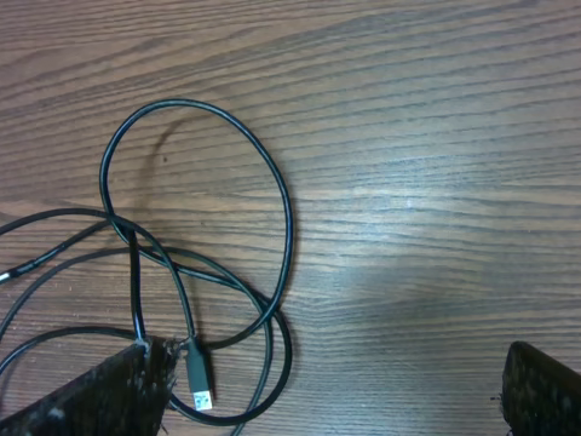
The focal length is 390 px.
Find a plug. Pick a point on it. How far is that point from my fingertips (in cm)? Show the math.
Where the fingertips would meet: pixel (342, 360), depth: about 9.5 cm
Plug: pixel (196, 359), depth: about 26.5 cm
Forward = object depth - fingertip depth = 26.5 - 9.5 = 17.0 cm
Right of the fingertips: about -9.9 cm
Down from the fingertips: about 6.2 cm
Total distance = sqrt(forward^2 + right^2 + down^2) = sqrt(17.0^2 + (-9.9)^2 + 6.2^2) = 20.6 cm
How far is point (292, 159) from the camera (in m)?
0.270
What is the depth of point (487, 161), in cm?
24.9
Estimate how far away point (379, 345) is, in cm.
25.3
